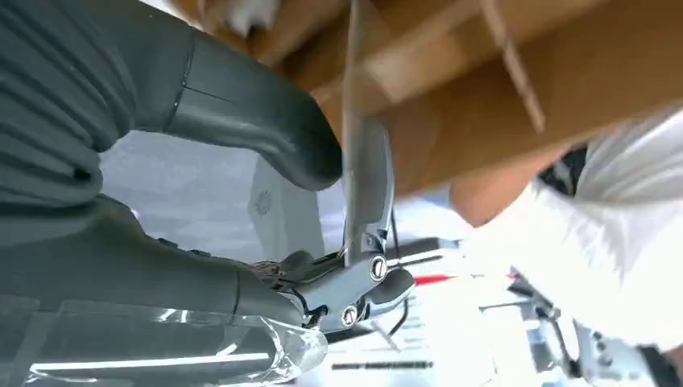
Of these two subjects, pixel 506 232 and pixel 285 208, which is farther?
pixel 285 208

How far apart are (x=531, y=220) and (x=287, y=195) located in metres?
0.891

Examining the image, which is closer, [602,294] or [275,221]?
[602,294]

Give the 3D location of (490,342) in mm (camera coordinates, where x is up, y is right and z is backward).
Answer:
(-2345, 2368, -5546)

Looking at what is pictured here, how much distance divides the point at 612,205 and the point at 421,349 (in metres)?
5.184

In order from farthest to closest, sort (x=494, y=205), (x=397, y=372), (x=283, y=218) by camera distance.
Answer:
(x=397, y=372) → (x=283, y=218) → (x=494, y=205)

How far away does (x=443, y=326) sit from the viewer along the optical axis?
5.080m

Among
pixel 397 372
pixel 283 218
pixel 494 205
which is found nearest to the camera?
pixel 494 205

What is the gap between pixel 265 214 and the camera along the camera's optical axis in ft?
4.292

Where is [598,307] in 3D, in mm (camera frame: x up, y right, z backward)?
(-182, 417, -561)

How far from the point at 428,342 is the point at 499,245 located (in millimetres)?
5107

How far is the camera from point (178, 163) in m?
2.051

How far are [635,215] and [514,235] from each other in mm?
194

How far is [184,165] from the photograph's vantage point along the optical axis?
2.090m

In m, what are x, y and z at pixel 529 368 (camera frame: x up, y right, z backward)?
(-2.585, 2.812, -5.183)

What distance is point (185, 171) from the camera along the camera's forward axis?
2.169 m

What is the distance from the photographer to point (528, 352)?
5243 millimetres

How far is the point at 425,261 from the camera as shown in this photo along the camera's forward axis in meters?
5.518

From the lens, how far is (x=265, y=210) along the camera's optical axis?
4.302 feet

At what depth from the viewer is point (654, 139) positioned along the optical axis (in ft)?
1.934

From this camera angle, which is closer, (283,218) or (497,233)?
(497,233)

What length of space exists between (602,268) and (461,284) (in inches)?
210.53

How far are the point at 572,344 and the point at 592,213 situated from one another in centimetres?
142.5
